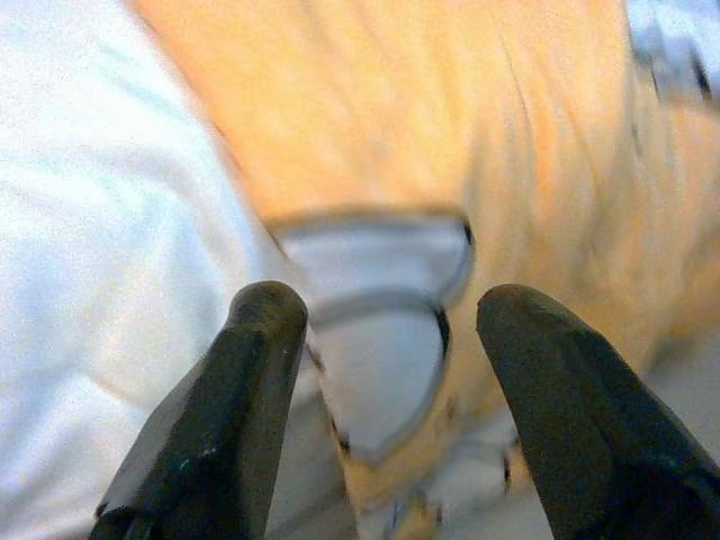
(1) camera distance: point (447, 209) less than point (579, 365)? Return a boolean.
Solution: false
(2) camera to point (523, 70) longer than camera to point (657, 277)? Return a boolean.
Solution: false
(3) Camera distance of point (638, 225)? I need it in cm. Digits only.
Solution: 27.4
(4) In this photo, does point (55, 287) lie less than 30 centimeters from the point the shot was taken from? Return a boolean.
Solution: true
(5) Is point (491, 208) more than 40 centimeters from where the picture was taken? Return a boolean.
Solution: false
(6) What is the Euclidean distance between point (657, 277) and point (447, 209)? I need it in cm. Digits only.
Solution: 16.9
(7) how far point (491, 208) from point (638, 225)
I need it in cm. Digits only.
Solution: 10.8
